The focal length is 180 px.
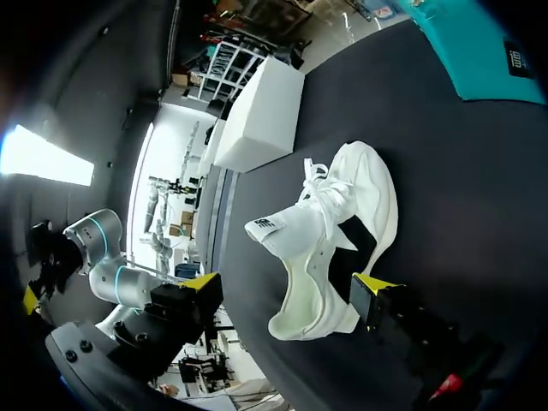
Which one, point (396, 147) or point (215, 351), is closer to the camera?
point (396, 147)

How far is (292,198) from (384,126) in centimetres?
25.6

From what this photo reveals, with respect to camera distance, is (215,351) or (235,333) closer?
(235,333)

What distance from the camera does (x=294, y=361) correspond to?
0.30 meters

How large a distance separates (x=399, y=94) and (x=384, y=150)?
0.11m

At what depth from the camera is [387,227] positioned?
7.73 inches

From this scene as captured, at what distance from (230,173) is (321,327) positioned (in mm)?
1045

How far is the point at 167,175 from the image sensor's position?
362.6 cm

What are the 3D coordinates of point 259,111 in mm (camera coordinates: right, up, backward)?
(-68, 242, -390)

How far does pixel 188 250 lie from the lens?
3860 millimetres

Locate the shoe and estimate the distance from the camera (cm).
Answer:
[330, 232], 18.3 cm

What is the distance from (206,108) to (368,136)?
4567mm

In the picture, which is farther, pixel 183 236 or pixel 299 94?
pixel 183 236

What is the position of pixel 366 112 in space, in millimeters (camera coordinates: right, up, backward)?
(143, 175, -264)

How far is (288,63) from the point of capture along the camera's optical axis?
2.27m

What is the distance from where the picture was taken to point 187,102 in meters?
3.58

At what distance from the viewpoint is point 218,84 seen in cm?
330.5

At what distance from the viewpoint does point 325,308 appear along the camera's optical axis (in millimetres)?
180
